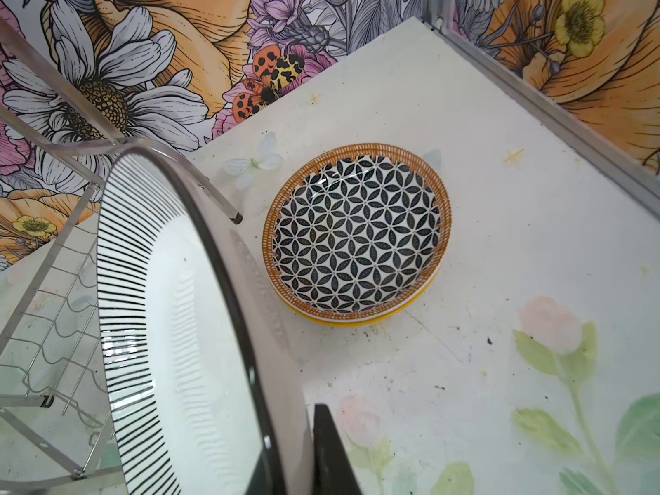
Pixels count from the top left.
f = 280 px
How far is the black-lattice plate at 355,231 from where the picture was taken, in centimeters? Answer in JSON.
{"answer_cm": 33.3}
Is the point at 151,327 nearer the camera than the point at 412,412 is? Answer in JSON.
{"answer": true}
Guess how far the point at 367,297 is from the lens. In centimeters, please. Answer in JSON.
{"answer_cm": 28.6}
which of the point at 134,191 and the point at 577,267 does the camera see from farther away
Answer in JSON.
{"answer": "point at 577,267"}
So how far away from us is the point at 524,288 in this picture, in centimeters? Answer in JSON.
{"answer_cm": 27.6}
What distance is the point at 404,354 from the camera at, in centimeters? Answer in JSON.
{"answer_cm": 27.6}
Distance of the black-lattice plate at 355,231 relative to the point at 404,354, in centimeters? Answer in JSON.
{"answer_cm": 13.6}
